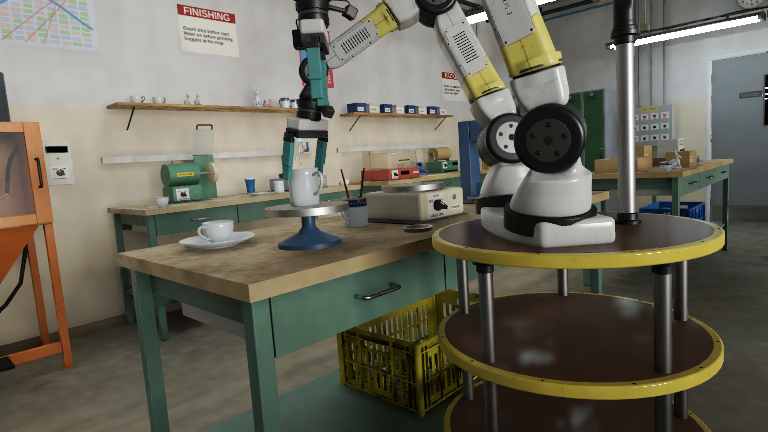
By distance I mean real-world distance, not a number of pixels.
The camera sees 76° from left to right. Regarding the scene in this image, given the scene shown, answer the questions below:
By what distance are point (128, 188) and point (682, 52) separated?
6.485 metres

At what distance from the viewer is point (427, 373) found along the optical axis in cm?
156.8

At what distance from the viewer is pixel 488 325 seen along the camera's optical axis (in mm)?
934

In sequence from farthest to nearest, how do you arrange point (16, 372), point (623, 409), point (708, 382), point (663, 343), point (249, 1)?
point (249, 1), point (16, 372), point (708, 382), point (623, 409), point (663, 343)

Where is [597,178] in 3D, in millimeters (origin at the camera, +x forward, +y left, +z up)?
(3576, -1554, 273)

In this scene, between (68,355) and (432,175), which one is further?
(432,175)

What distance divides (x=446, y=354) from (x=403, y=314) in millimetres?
1009

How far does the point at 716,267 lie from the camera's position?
159.81 inches

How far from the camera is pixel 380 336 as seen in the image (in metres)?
1.627

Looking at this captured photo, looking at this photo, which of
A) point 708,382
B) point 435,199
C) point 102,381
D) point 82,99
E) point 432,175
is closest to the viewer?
point 435,199

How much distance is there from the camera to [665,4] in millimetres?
6259

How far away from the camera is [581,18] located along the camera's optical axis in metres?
6.985

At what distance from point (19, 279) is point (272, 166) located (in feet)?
6.821

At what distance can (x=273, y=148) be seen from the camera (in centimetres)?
450.1

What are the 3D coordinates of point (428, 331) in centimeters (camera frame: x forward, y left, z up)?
(216.6, -19.6, -50.9)

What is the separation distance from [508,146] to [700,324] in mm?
566

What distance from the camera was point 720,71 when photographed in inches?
235.03

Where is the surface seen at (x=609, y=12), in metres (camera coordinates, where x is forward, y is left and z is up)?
(6.723, -3.087, 2.786)

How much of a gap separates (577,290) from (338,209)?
2956 mm

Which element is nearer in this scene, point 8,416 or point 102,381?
point 8,416

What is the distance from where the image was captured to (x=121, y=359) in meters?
2.913

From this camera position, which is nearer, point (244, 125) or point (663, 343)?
point (663, 343)

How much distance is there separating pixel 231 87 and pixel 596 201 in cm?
319.1
